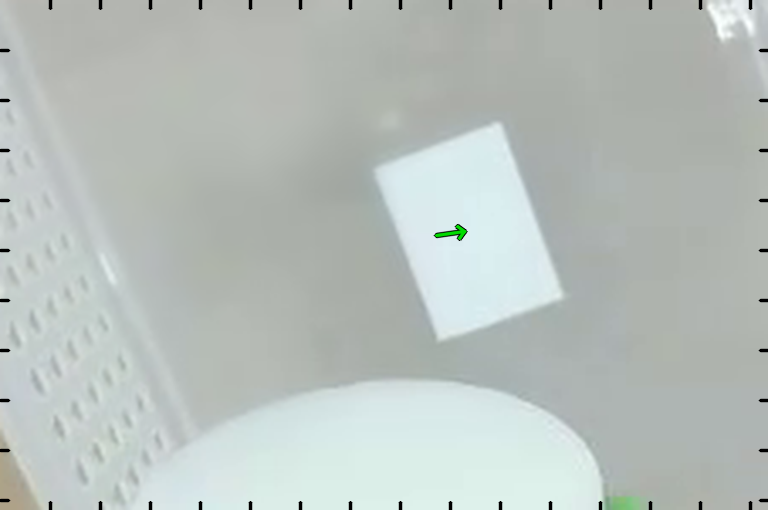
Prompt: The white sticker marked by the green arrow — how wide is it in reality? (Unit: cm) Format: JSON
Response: {"result_cm": 3.6}

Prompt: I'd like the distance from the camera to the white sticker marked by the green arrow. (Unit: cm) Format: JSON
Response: {"result_cm": 32.1}

